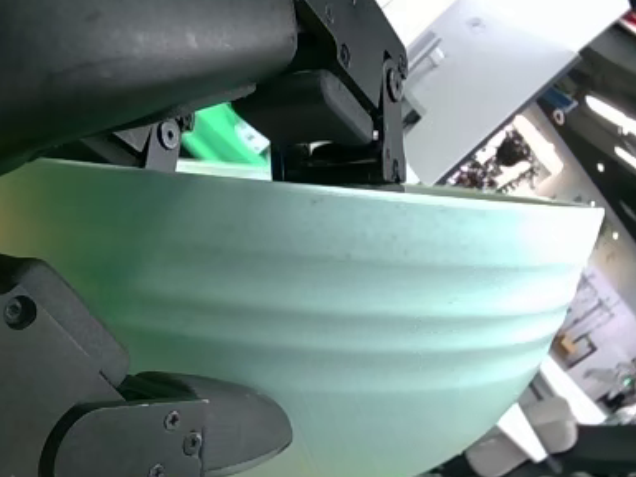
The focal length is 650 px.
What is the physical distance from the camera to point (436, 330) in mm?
149

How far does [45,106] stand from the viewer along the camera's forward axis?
75mm

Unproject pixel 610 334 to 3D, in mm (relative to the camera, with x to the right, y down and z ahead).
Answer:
(2658, 871, 5875)

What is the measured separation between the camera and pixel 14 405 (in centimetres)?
9.2

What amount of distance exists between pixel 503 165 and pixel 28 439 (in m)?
6.128

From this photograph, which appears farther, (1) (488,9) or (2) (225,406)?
(1) (488,9)

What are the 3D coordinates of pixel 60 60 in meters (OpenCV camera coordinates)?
(-0.030, -0.021, 0.074)

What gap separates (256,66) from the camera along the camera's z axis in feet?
0.328

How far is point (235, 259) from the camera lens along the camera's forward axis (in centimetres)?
13.1

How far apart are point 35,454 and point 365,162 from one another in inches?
4.10

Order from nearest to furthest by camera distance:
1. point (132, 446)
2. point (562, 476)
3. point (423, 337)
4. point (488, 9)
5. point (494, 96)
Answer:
1. point (132, 446)
2. point (423, 337)
3. point (494, 96)
4. point (488, 9)
5. point (562, 476)

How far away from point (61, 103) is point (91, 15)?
0.011 meters

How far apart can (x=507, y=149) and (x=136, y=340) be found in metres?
6.075

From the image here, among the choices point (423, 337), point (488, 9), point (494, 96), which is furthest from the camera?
point (488, 9)

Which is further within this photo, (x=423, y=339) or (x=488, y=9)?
(x=488, y=9)

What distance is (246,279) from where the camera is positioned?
0.435 feet

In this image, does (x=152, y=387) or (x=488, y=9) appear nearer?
(x=152, y=387)

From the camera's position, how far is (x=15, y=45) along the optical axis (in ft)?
0.229

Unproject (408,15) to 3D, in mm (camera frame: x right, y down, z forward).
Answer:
(264, -650, 1880)

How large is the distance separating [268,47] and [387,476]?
0.117 metres

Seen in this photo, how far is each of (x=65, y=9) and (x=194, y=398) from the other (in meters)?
0.072

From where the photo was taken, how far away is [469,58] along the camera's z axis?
4.296 feet

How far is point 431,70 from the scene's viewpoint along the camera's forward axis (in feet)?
4.521
